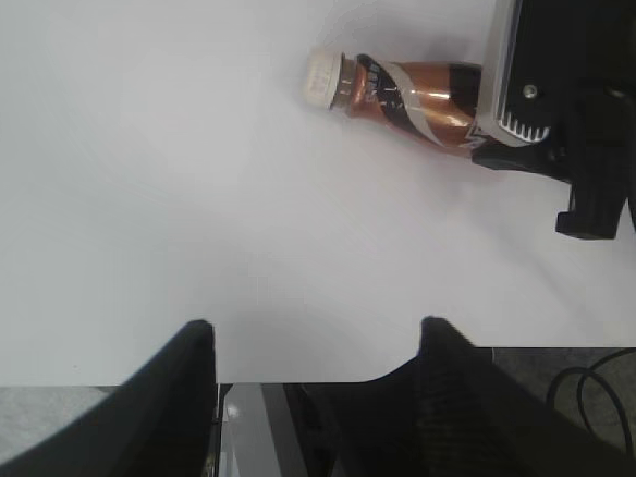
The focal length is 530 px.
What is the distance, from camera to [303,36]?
0.332 m

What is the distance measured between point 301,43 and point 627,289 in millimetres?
291

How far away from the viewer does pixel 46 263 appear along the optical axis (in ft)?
1.050

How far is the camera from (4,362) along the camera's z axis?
32.3 centimetres

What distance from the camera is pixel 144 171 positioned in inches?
12.76

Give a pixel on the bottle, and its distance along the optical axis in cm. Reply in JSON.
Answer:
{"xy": [394, 87], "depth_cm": 30.3}

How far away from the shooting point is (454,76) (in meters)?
0.306

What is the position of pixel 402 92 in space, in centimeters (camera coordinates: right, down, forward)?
(4.8, -8.3, 30.3)

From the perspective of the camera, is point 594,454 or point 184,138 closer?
point 594,454

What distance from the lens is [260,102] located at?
0.332m

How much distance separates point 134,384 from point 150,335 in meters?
0.261

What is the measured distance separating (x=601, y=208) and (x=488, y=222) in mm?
150

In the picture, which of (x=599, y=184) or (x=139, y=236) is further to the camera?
(x=139, y=236)

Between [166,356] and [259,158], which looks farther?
[259,158]

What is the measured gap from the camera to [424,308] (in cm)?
36.9

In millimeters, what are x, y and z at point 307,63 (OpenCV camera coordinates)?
(-7, -110, 335)

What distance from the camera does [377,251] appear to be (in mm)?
358

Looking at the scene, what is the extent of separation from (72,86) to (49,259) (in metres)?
0.103
